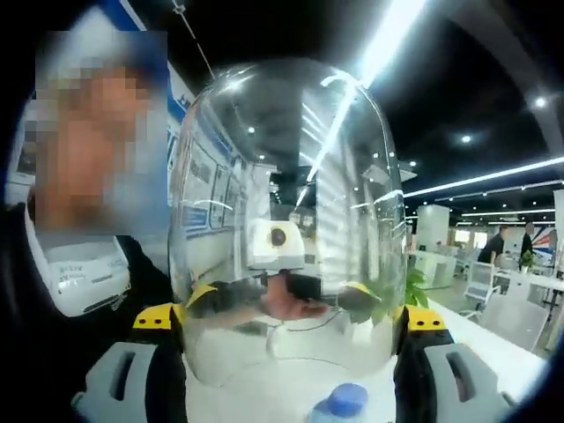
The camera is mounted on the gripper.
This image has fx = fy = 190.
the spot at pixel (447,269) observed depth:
285.0 centimetres
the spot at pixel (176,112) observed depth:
158.1 centimetres
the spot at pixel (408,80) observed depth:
133.5 centimetres
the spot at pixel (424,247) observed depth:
468.2 centimetres
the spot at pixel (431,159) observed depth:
259.2 centimetres
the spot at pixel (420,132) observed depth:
211.1 centimetres
